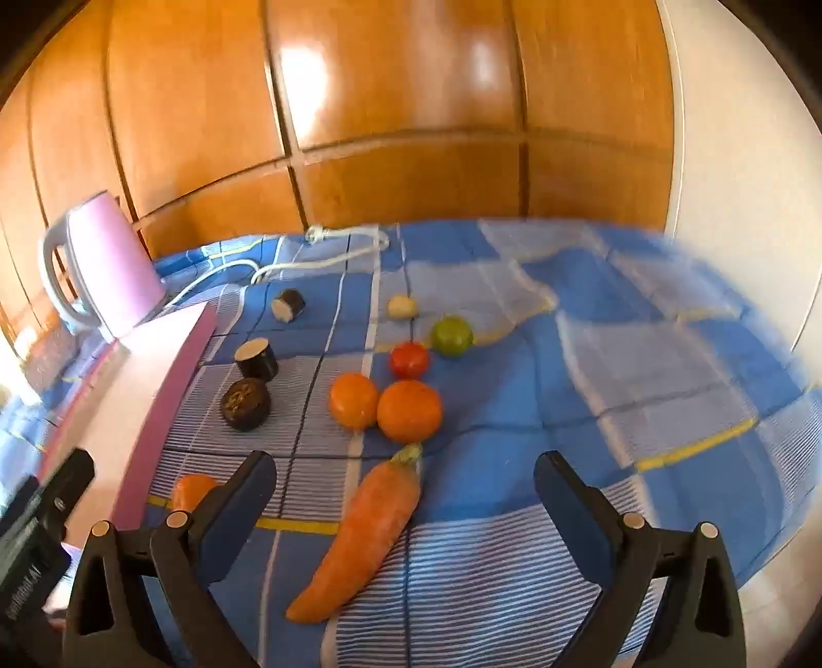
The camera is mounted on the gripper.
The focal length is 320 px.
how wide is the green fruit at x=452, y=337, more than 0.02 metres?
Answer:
Yes
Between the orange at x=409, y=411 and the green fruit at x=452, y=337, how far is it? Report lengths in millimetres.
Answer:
Approximately 82 millimetres
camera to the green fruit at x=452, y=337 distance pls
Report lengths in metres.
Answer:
Approximately 0.235 metres
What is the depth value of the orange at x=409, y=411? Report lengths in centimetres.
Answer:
Approximately 17.5 centimetres
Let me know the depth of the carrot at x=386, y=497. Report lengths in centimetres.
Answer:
Approximately 14.0 centimetres
